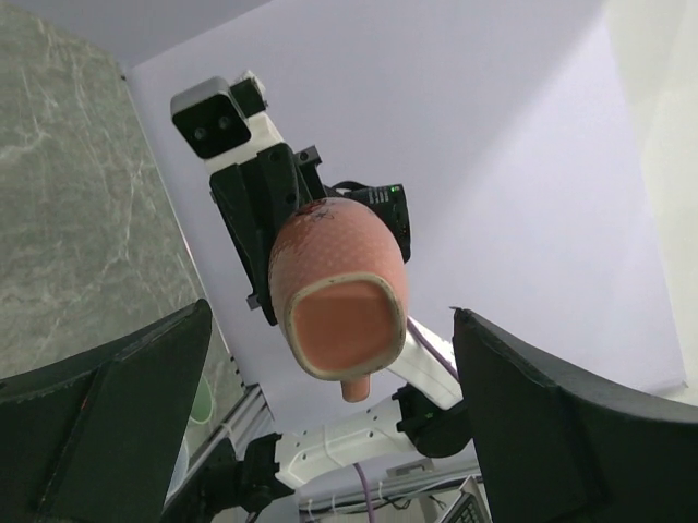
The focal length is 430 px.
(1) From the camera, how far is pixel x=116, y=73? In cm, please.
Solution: Measured from the camera, pixel x=116, y=73 is 79.2 cm away.
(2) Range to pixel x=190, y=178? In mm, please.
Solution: The depth of pixel x=190, y=178 is 882 mm.
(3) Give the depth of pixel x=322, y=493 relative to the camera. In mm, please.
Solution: Seen from the camera, pixel x=322, y=493 lies at a depth of 942 mm.
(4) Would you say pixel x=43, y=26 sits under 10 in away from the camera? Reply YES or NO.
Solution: NO
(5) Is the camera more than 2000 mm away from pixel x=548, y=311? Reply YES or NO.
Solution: NO
